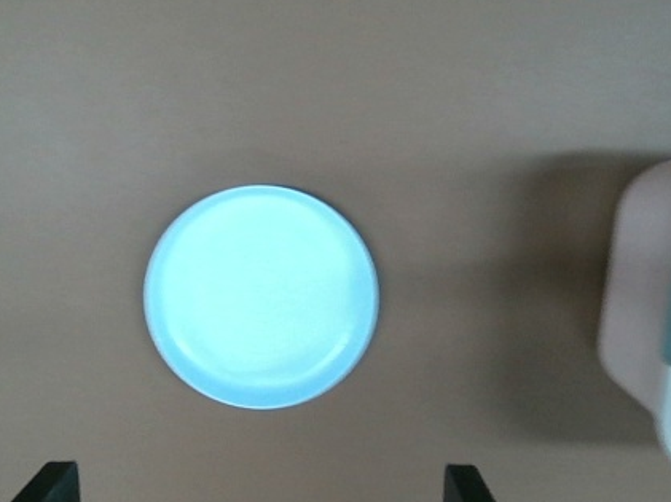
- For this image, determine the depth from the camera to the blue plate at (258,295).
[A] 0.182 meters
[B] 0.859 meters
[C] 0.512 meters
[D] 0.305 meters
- C
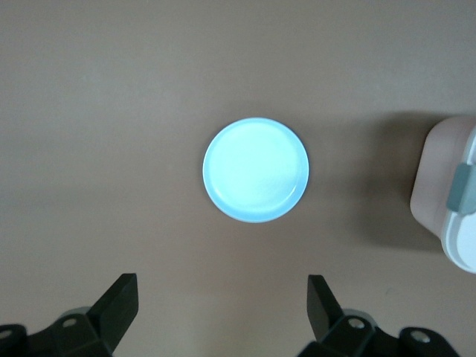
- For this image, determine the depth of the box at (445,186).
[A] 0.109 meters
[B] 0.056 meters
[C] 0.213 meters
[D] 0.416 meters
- D
